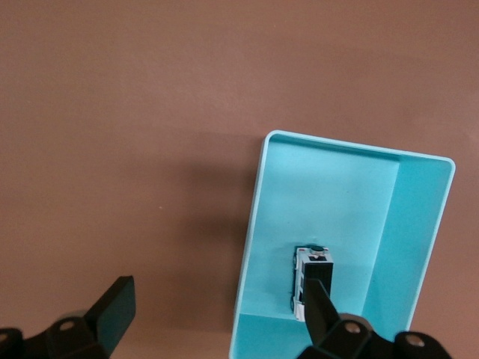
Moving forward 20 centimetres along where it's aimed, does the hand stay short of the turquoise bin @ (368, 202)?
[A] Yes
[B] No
[A] Yes

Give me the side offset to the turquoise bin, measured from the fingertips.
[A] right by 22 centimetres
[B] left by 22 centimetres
[A] right by 22 centimetres

